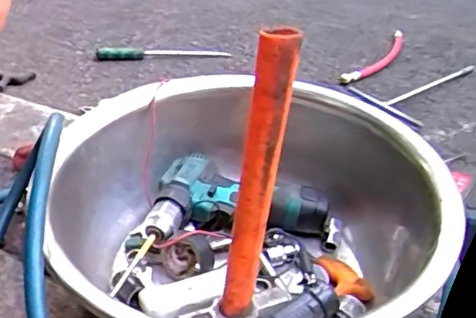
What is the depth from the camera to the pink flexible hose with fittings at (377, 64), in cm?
114.7
